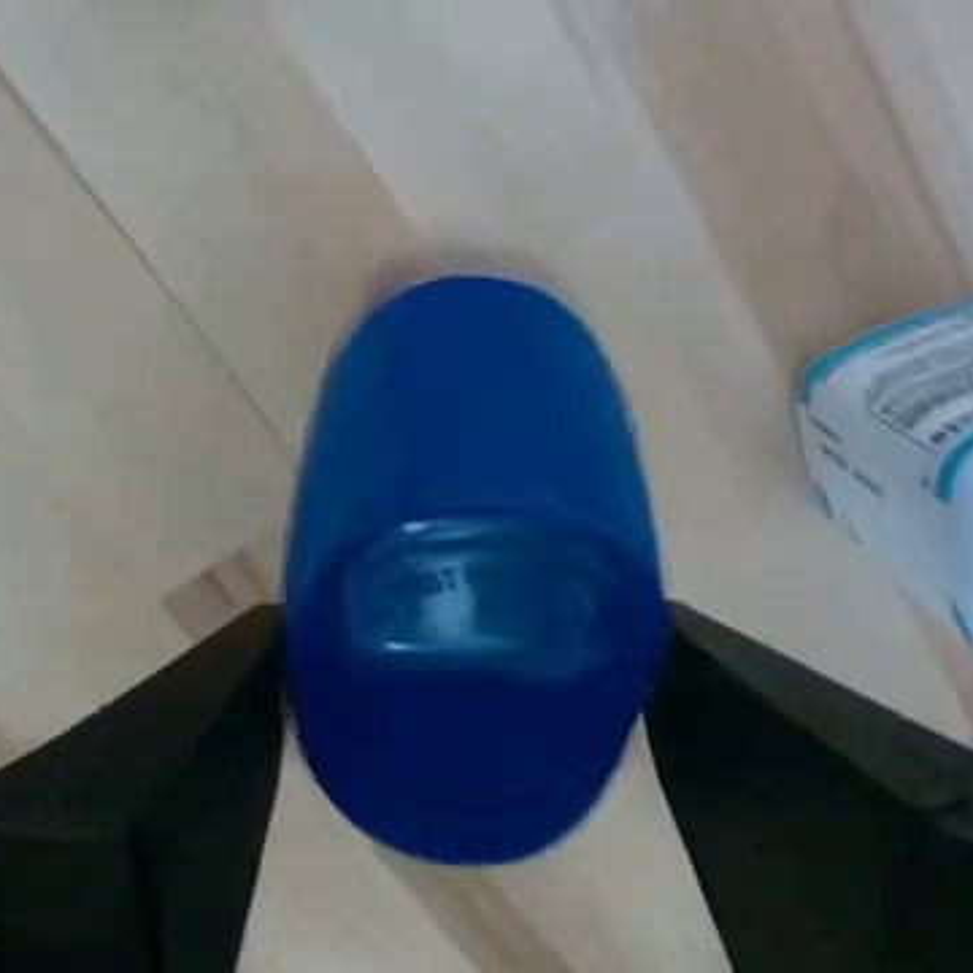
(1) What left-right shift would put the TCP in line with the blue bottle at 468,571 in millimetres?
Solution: left: 3
